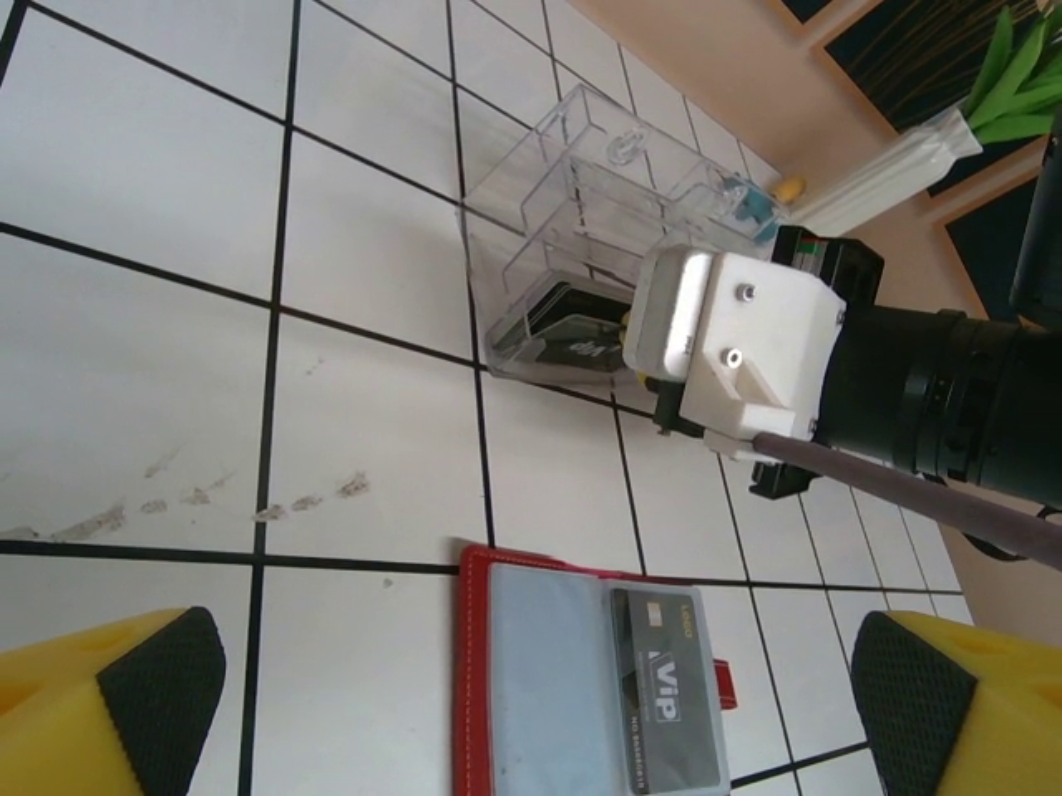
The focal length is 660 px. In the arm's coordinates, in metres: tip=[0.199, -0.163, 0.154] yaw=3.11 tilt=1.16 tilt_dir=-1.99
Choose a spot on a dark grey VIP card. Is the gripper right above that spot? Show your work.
Dark grey VIP card: at (667, 687)
Where the gripper would land: (196, 719)
Offset right in the image: about 0.199 m
Offset up in the image: about 0.026 m
Image right, in the arm's axes = (cos(yaw), sin(yaw)) = (cos(3.11), sin(3.11)) = (-1.000, 0.032)
Image up, in the arm's axes = (-sin(yaw), cos(yaw)) = (-0.032, -1.000)
Move = offset right * image right + offset up * image up = 0.199 * (-1.000, 0.032) + 0.026 * (-0.032, -1.000) = (-0.200, -0.020) m
New position = tip + move = (0.199, -0.163) + (-0.200, -0.020) = (-0.001, -0.183) m
Length of the move = sqrt((-0.200)^2 + (-0.020)^2) = 0.201 m
Lined up (within 0.02 m)? 0.201 >= 0.02, so no
